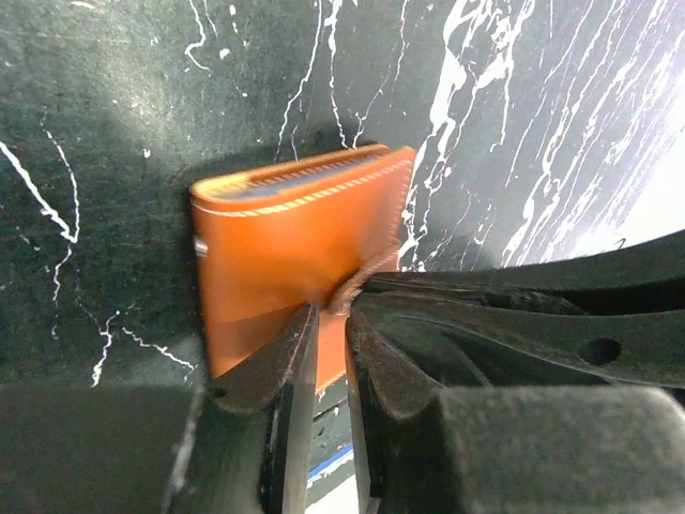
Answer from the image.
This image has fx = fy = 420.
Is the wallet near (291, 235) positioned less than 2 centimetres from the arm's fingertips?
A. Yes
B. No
B
